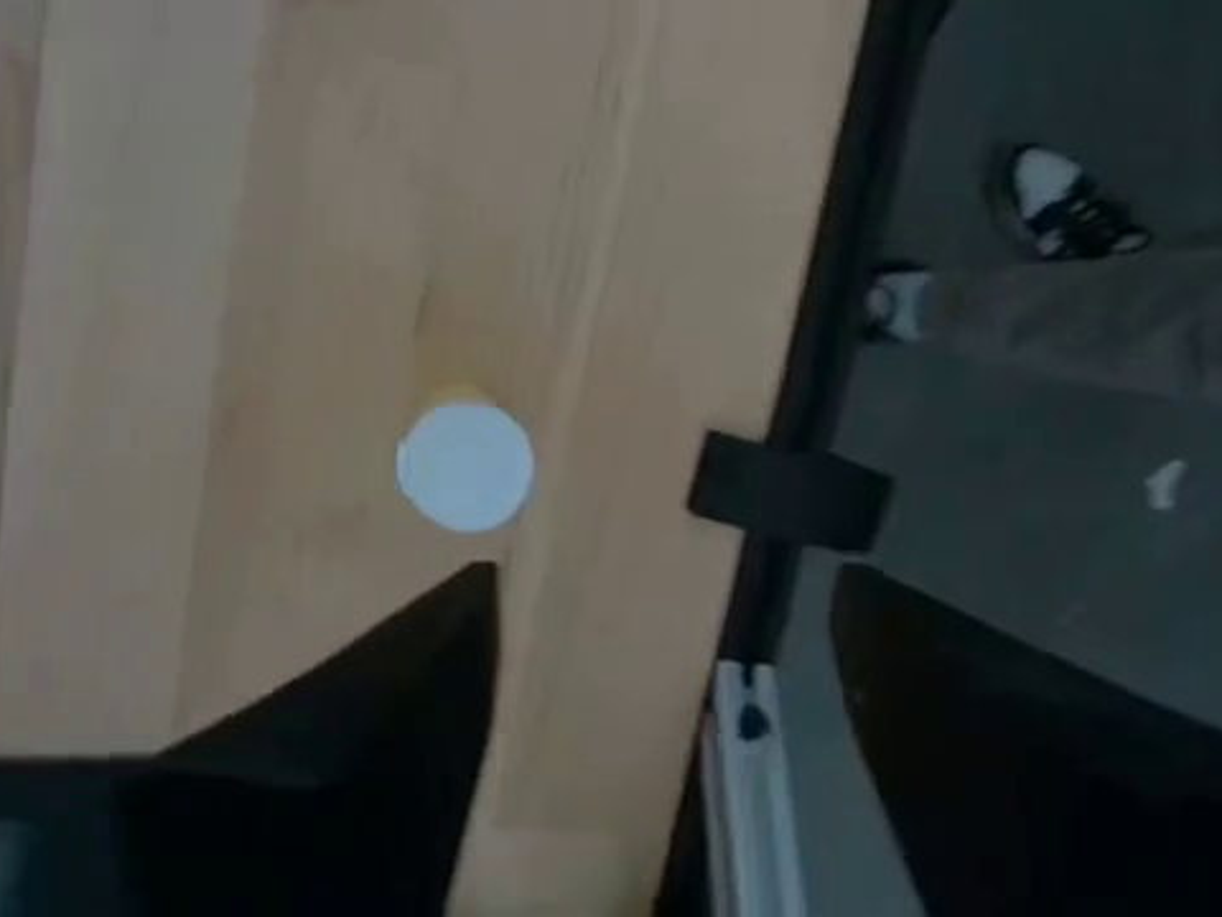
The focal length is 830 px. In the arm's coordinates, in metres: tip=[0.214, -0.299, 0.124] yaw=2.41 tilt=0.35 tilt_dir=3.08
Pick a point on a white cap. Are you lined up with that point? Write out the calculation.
White cap: at (464, 469)
Spot straight below the gripper: (518, 476)
Error right in the picture ≈ -0.021 m
Error up in the picture ≈ 0.012 m
Picture right, in the arm's axes = (cos(yaw), sin(yaw)) = (cos(2.41), sin(2.41)) = (-0.744, 0.668)
Picture up, in the arm's axes = (-sin(yaw), cos(yaw)) = (-0.668, -0.744)
Move = error right · picture right + error up · picture up = -0.021 · (-0.744, 0.668) + 0.012 · (-0.668, -0.744) = (0.008, -0.023) m
Target = tip + move = (0.214, -0.299) + (0.008, -0.023) = (0.222, -0.322) m
Distance to move = √(0.008² + (-0.023)²) = 0.024 m
Lined up (within 0.02 m)? 0.024 ≥ 0.02, so no
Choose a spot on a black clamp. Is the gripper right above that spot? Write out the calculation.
Black clamp: at (790, 490)
Spot straight below the gripper: (518, 476)
Error right in the picture ≈ 0.077 m
Error up in the picture ≈ -0.005 m
Picture right, in the arm's axes = (cos(yaw), sin(yaw)) = (cos(2.41), sin(2.41)) = (-0.744, 0.668)
Picture up, in the arm's axes = (-sin(yaw), cos(yaw)) = (-0.668, -0.744)
Move = error right · picture right + error up · picture up = 0.077 · (-0.744, 0.668) + (-0.005) · (-0.668, -0.744) = (-0.054, 0.055) m
Target = tip + move = (0.214, -0.299) + (-0.054, 0.055) = (0.160, -0.244) m
Distance to move = √((-0.054)² + 0.055²) = 0.077 m
Lined up (within 0.02 m)? 0.077 ≥ 0.02, so no
